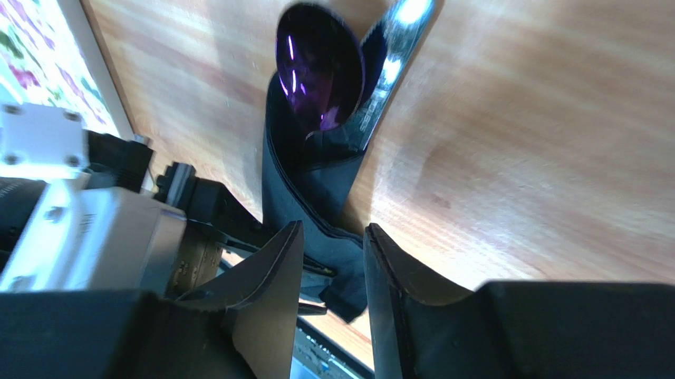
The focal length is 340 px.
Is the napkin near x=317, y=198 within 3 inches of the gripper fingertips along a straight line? yes
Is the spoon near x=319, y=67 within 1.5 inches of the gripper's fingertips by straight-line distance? no
